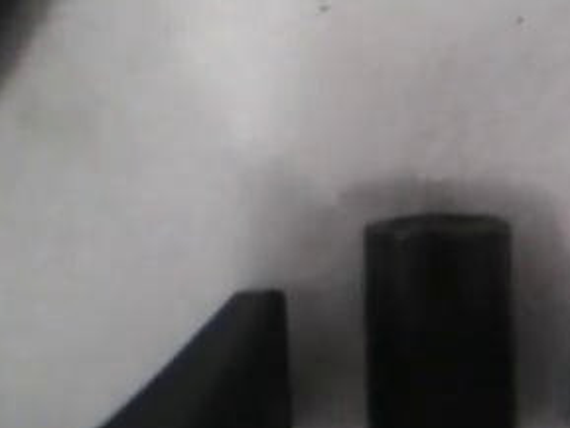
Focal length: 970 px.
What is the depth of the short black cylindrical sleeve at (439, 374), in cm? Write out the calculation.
Real span: about 1.7 cm
Edge pixels: (367, 377), (515, 372)
Span in the image = sqrt((515 - 367)^2 + (377 - 372)^2) = 148 px
Depth = focal length * real span / span in the image = 970 * 1.7 / 148 = 11.1 cm
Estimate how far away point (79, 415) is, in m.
0.119
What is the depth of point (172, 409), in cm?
8.8
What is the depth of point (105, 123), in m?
0.118
